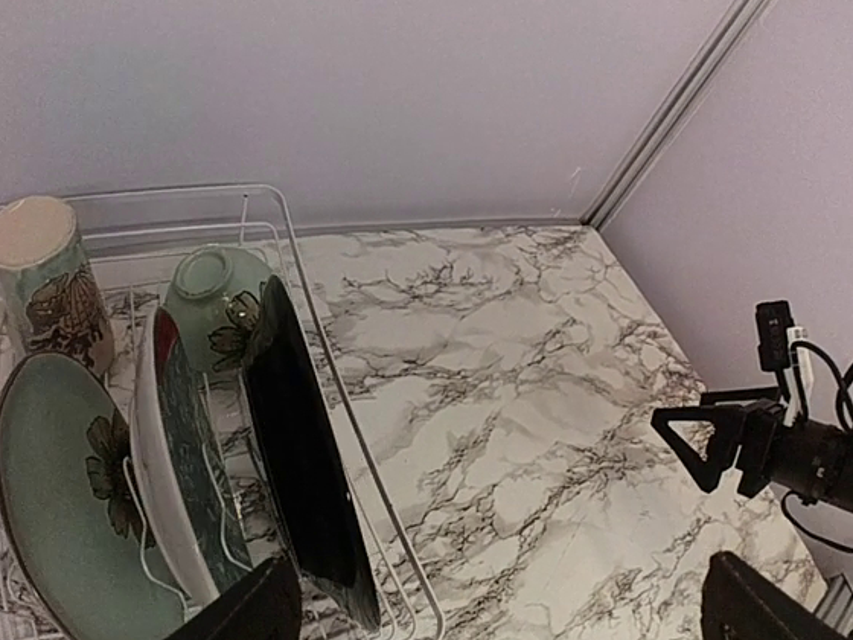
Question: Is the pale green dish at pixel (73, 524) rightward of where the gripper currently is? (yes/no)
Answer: No

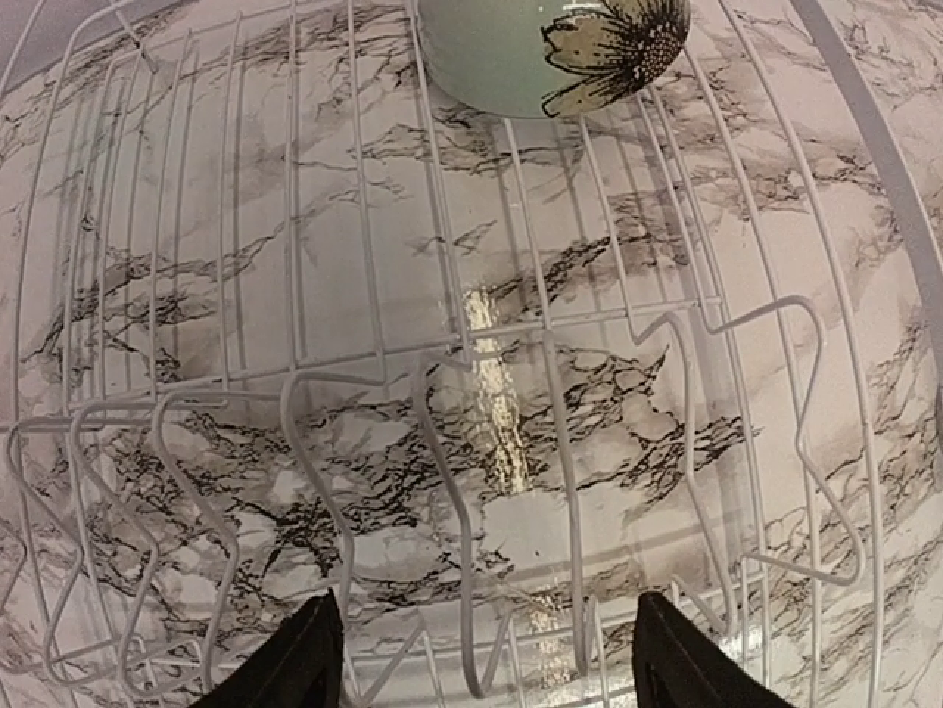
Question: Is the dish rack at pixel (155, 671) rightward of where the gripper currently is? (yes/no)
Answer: No

